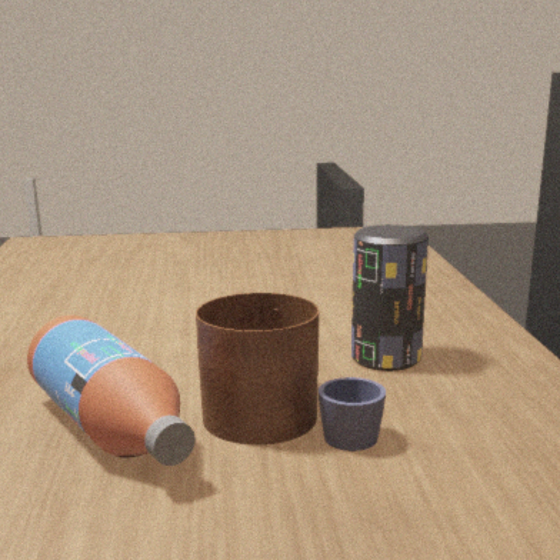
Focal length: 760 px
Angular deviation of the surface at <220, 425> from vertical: 2 degrees
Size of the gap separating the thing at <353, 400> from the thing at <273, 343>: 0.7 centimeters
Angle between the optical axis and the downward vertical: 74 degrees
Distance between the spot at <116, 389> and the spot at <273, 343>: 11.2 centimeters
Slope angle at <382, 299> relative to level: 90 degrees
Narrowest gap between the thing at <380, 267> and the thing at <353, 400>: 10.6 centimeters
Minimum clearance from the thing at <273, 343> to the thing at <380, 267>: 7.1 centimeters
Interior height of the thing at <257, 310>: 8.7 centimeters
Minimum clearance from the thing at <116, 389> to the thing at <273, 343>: 2.3 centimeters
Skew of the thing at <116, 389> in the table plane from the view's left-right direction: 56 degrees
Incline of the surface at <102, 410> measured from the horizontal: 70 degrees
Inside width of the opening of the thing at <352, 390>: 4.2 centimeters
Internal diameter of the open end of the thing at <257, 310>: 9.0 centimeters
